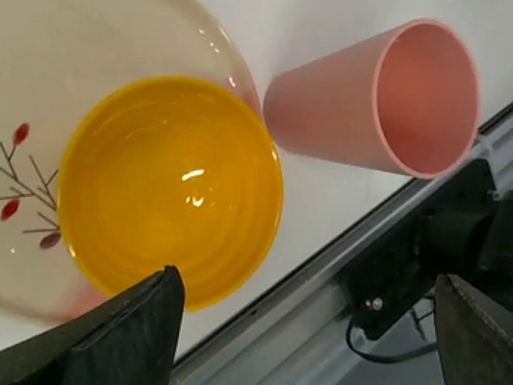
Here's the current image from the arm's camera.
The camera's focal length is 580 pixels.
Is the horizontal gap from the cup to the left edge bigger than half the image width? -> yes
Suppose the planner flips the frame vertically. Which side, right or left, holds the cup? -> right
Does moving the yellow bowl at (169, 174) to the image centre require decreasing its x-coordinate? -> no
